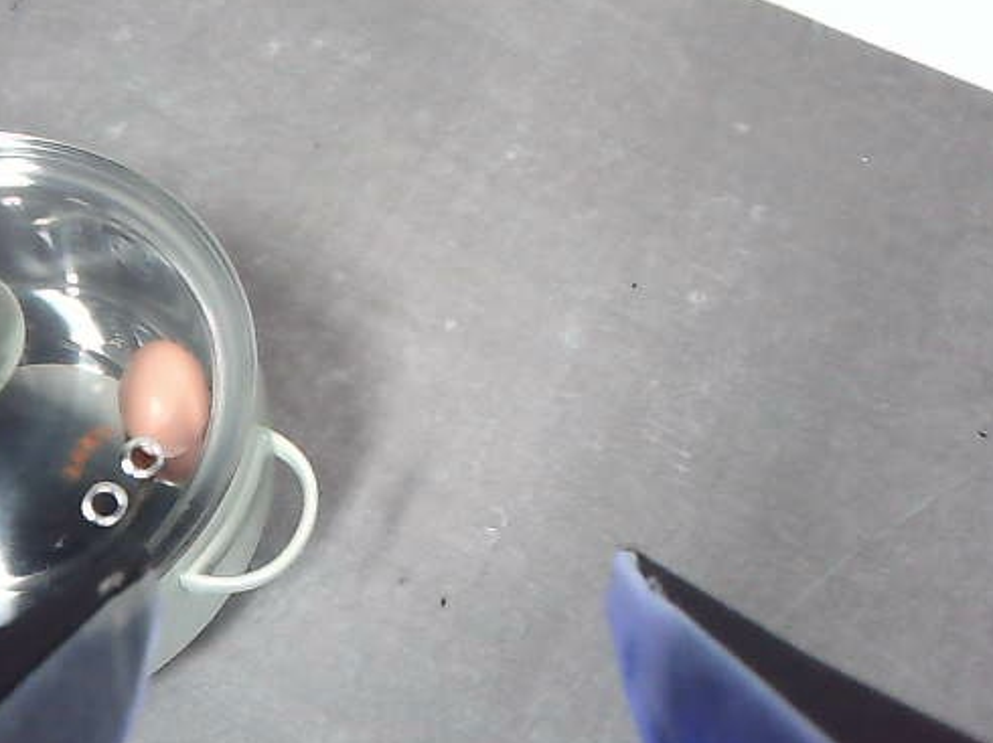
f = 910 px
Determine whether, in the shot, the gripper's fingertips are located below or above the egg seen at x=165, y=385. below
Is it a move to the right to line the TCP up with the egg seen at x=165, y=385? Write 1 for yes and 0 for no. 0
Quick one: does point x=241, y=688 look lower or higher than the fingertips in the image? lower
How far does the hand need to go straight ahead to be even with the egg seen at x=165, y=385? 28.8 cm
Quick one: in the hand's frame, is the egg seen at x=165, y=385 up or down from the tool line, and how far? 8.0 cm down
